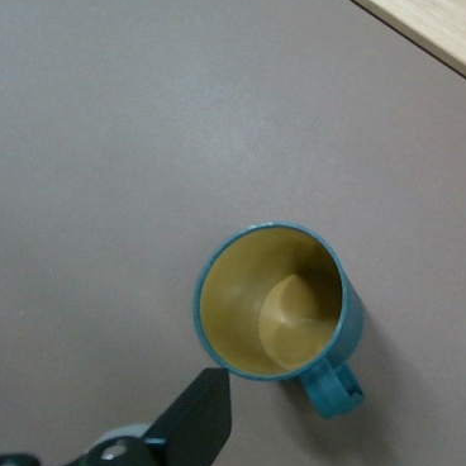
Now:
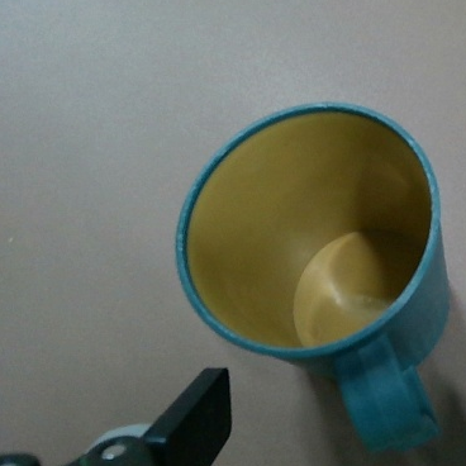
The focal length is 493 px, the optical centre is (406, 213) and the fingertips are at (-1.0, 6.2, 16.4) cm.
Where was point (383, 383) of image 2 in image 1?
[328, 383]
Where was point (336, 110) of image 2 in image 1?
[274, 227]
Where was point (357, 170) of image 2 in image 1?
[290, 245]
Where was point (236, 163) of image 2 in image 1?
[216, 265]
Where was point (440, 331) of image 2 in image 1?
[359, 335]
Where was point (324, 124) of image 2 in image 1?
[268, 233]
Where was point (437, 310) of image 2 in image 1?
[356, 330]
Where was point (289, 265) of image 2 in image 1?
[252, 307]
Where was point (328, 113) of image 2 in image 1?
[270, 228]
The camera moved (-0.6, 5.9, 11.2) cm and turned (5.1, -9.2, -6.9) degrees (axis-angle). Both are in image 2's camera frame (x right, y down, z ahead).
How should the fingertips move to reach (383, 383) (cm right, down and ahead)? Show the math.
Match in image 1: (328, 383)
Lens distortion: small
With the camera's turn undone = (328, 383) rotated by (-5.1, 9.2, 6.9) degrees = (384, 424)
Parallax in y = 424 - 383 = 41 px
Pixels from centre = 424 - 213 = 211 px
Depth = (focal length * move down - pixels from centre * move ahead) / parallax = (493 * 5.9 - 211 * 11.2) / 41 = (2908.7 - 2363.2) / 41 = 545.5 / 41 = 13.3 cm
Right of the camera = (x - centre x) * depth / focal length = (383 - 406) * 13.3 / 493 = -0.6 cm
Down from the camera = (y - centre y) * depth / focal length = (383 - 213) * 13.3 / 493 = 4.6 cm
Offset = (right, down, depth) - fingertips = (-0.6, 4.6, 13.3) - (-1.0, 6.2, 16.4) = (0.4, -1.6, -3.1) cm
Between the fingers? no
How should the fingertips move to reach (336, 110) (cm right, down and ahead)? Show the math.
Match in image 1: (274, 227)
Lens distortion: small
With the camera's turn undone = (274, 227) rotated by (-5.1, 9.2, 6.9) degrees = (352, 259)
Parallax in y = 259 - 110 = 149 px
Pixels from centre = 259 - 213 = 46 px
Depth = (focal length * move down - pixels from centre * move ahead) / parallax = (493 * 5.9 - 46 * 11.2) / 149 = (2908.7 - 515.2) / 149 = 2393.5 / 149 = 16.1 cm
Right of the camera = (x - centre x) * depth / focal length = (336 - 406) * 16.1 / 493 = -2.3 cm
Down from the camera = (y - centre y) * depth / focal length = (110 - 213) * 16.1 / 493 = -3.4 cm
Offset = (right, down, depth) - fingertips = (-2.3, -3.4, 16.1) - (-1.0, 6.2, 16.4) = (-1.3, -9.6, -0.3) cm
Between the fingers? no
